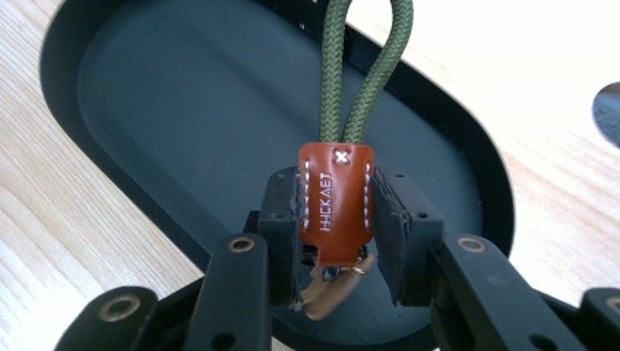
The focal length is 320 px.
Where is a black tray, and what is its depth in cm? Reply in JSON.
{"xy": [179, 79], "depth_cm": 21.5}
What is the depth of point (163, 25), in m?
0.23
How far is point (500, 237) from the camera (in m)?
0.16
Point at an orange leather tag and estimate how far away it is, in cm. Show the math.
Position in the image: (337, 164)
Edges: (336, 144), (336, 265)
Span in the image = 265 - 144 = 121 px
Physical span: about 3.7 cm
Depth = focal length * physical span / span in the image = 320 * 3.7 / 121 = 9.8 cm
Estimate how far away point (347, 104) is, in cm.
20.2
